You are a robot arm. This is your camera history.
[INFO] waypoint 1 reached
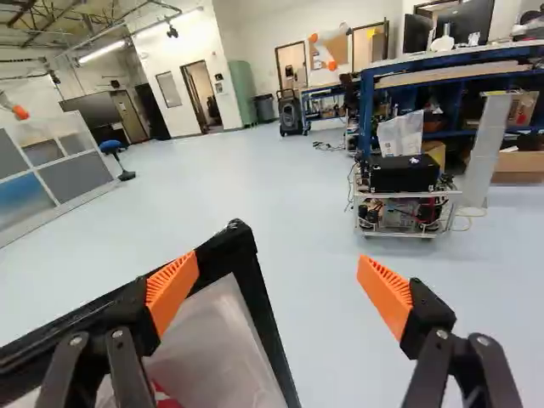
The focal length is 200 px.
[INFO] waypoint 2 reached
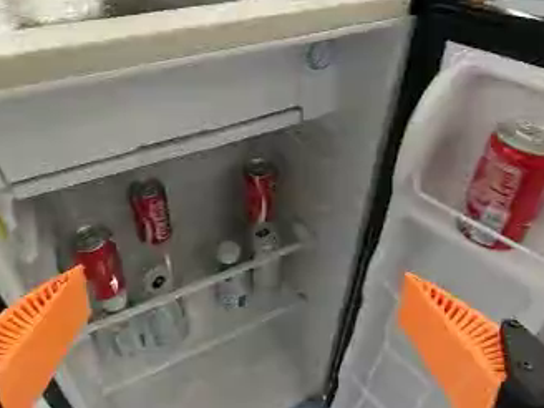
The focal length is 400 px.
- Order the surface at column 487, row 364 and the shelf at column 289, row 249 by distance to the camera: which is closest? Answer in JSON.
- {"estimate": "surface at column 487, row 364"}
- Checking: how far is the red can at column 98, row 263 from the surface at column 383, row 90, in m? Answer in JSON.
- {"estimate_m": 0.42}
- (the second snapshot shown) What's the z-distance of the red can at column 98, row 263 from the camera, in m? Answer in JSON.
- {"estimate_m": 0.52}
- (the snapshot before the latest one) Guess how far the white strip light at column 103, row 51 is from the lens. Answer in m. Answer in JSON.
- {"estimate_m": 6.08}
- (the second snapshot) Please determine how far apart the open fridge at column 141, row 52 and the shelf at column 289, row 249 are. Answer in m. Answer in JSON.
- {"estimate_m": 0.45}
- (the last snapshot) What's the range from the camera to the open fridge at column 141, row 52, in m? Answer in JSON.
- {"estimate_m": 0.27}
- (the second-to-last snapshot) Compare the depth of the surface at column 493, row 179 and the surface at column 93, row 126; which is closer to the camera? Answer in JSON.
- {"estimate": "surface at column 493, row 179"}
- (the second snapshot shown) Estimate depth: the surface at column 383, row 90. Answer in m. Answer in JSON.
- {"estimate_m": 0.44}
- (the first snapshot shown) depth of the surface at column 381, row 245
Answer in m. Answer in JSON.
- {"estimate_m": 1.29}
